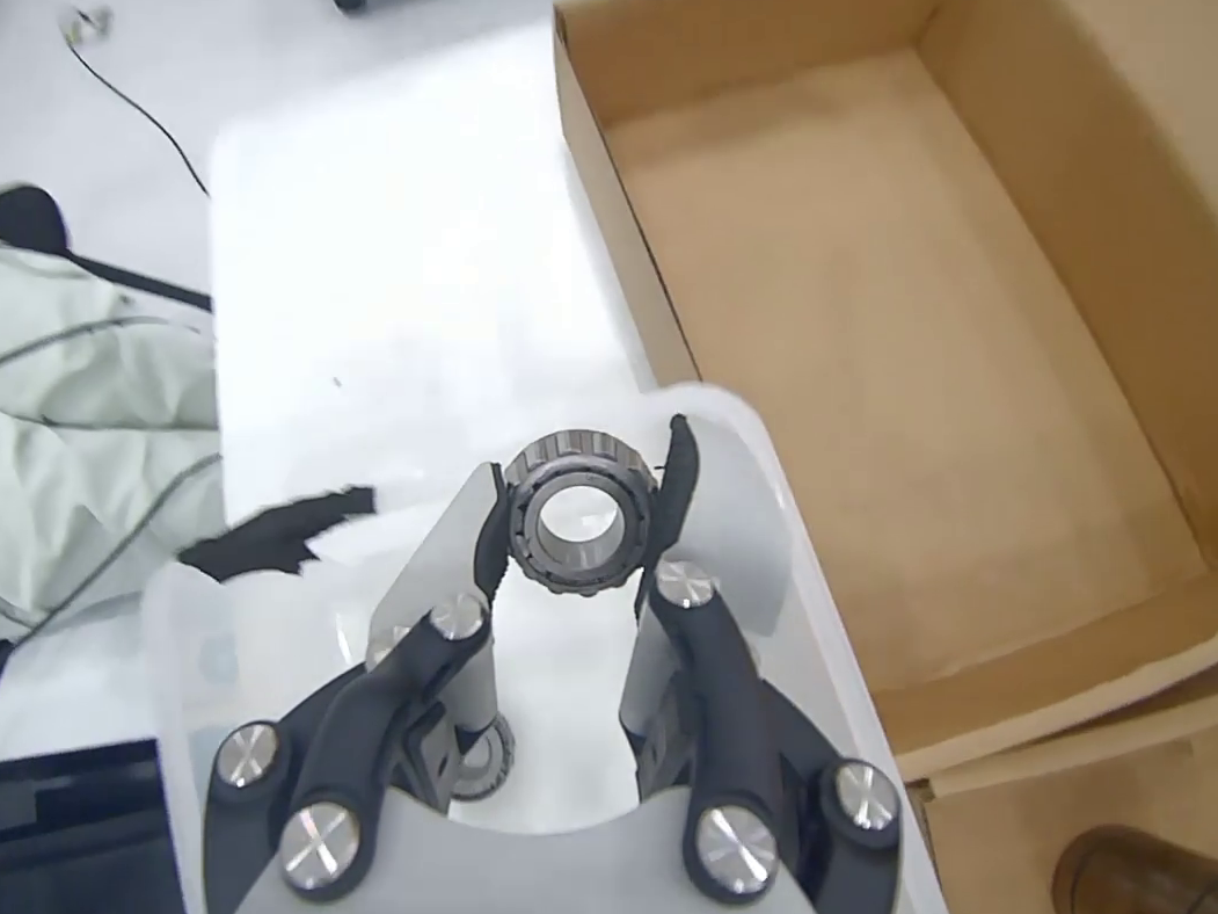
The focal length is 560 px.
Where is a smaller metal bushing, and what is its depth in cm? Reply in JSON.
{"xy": [563, 461], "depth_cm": 12.0}
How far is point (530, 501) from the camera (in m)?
0.121
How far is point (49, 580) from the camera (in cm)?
42.5
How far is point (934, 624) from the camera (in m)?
0.215
